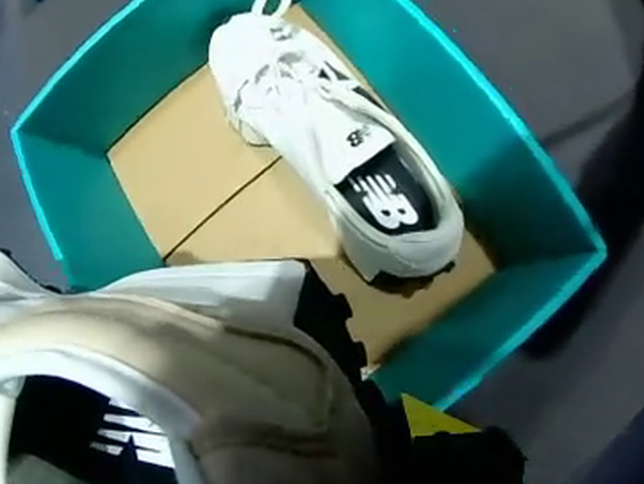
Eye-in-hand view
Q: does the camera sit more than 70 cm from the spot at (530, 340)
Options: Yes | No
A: No
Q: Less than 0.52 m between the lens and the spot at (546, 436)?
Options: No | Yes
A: Yes
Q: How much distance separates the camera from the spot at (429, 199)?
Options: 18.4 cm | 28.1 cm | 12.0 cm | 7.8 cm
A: 28.1 cm
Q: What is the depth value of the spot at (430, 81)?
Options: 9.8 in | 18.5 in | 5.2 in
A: 9.8 in
